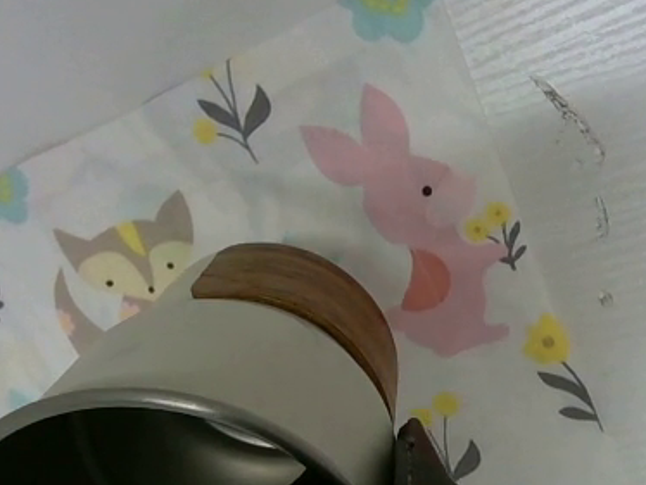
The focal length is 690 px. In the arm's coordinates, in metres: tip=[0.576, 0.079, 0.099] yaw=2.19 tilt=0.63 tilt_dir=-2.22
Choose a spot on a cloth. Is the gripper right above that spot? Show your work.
Cloth: at (337, 140)
Where the gripper would land: (433, 355)
Gap right in the image ≈ -0.026 m
Gap up in the image ≈ 0.063 m
Image right, in the arm's axes = (cos(yaw), sin(yaw)) = (cos(2.19), sin(2.19)) = (-0.580, 0.814)
Image up, in the arm's axes = (-sin(yaw), cos(yaw)) = (-0.814, -0.580)
Move = gap right × image right + gap up × image up = -0.026 × (-0.580, 0.814) + 0.063 × (-0.814, -0.580) = (-0.036, -0.058) m
Target = tip + move = (0.576, 0.079) + (-0.036, -0.058) = (0.540, 0.021) m
Length of the move = √((-0.036)² + (-0.058)²) = 0.068 m
Lined up (within 0.02 m)? 0.068 ≥ 0.02, so no
